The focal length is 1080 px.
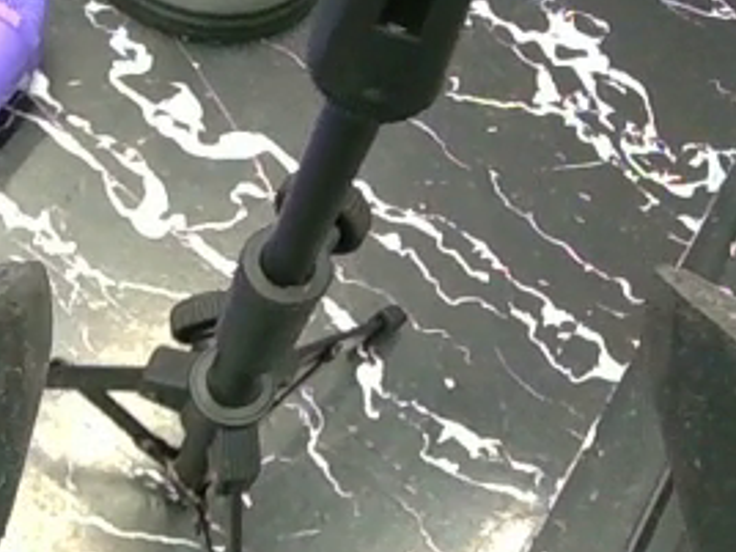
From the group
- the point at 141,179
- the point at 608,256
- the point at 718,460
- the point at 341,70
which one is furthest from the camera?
the point at 608,256

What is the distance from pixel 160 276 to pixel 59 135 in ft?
0.227

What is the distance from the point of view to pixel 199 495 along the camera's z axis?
340 millimetres

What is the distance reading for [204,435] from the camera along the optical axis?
0.907ft

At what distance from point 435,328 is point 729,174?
168 mm

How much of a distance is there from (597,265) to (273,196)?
0.443 feet

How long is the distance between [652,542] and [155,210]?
0.218 metres

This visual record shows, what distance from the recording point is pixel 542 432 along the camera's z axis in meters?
0.404

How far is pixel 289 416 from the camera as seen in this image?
0.382m

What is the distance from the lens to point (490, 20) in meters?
0.485

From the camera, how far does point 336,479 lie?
0.376 m

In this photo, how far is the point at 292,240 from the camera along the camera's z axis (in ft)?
0.665

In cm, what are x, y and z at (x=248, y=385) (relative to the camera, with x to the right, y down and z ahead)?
(-2.8, 2.5, 25.3)

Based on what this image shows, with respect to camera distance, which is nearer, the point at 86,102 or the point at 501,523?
the point at 501,523

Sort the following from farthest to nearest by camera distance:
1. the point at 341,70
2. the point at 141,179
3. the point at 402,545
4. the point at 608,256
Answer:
the point at 608,256 → the point at 141,179 → the point at 402,545 → the point at 341,70

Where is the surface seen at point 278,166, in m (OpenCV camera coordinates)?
(-0.035, -0.044, 0.424)

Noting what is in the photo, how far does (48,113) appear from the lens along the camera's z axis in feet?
1.341

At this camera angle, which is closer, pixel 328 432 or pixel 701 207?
pixel 328 432

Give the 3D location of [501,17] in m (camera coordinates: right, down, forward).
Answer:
(0.061, -0.119, 0.488)

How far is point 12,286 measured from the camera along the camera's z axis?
13.8 centimetres

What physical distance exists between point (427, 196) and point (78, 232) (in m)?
0.137

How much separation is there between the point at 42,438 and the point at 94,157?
10.9 cm
